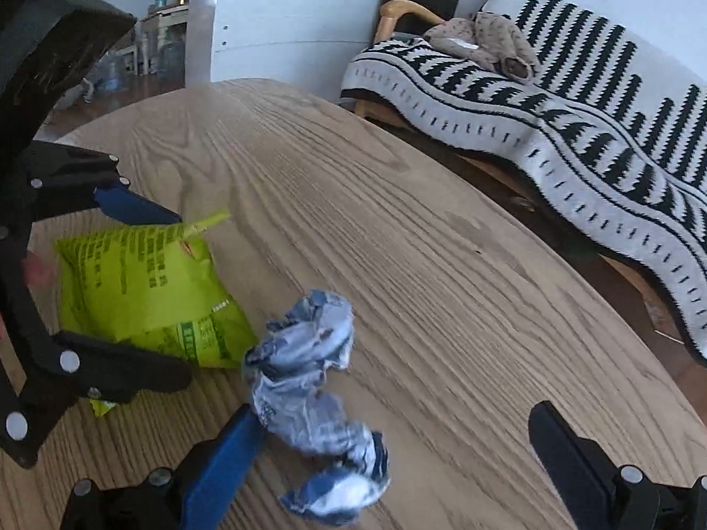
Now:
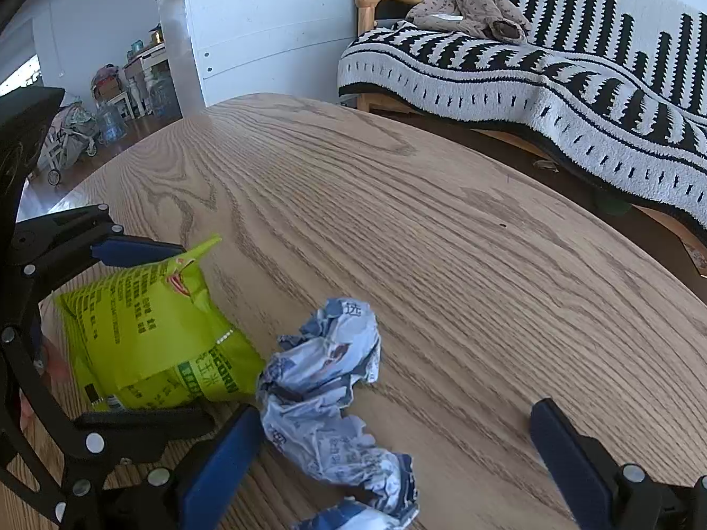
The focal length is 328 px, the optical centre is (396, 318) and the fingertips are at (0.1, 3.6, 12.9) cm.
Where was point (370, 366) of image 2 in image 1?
[343, 354]
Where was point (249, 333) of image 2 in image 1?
[241, 306]
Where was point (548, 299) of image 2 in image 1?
[508, 322]
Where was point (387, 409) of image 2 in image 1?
[357, 392]
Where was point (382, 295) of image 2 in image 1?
[362, 292]
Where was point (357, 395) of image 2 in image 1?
[331, 378]
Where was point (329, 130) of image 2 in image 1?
[330, 131]
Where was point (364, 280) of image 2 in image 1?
[347, 276]
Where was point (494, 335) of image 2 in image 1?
[456, 344]
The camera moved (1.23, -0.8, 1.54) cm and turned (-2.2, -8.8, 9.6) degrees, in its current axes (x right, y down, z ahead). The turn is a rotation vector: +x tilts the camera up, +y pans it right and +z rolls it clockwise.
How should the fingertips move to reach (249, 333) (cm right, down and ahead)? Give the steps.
Same point in image 1: (241, 306)
Lens distortion: too large to triangulate
Depth by eye ≈ 14.0 cm
Right of the camera ≈ -6.7 cm
Down from the camera ≈ 0.7 cm
From the fingertips = (right, down, depth) − fingertips = (-6.7, 0.7, 14.0) − (0.1, 3.6, 12.9) = (-6.8, -2.9, 1.1) cm
Between the fingers? no
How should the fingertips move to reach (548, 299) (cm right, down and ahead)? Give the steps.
Same point in image 1: (508, 322)
Lens distortion: too large to triangulate
Depth by eye ≈ 15.0 cm
Right of the camera ≈ 7.6 cm
Down from the camera ≈ -0.9 cm
From the fingertips = (right, down, depth) − fingertips = (7.6, -0.9, 15.0) − (0.1, 3.6, 12.9) = (7.5, -4.5, 2.1) cm
Between the fingers? no
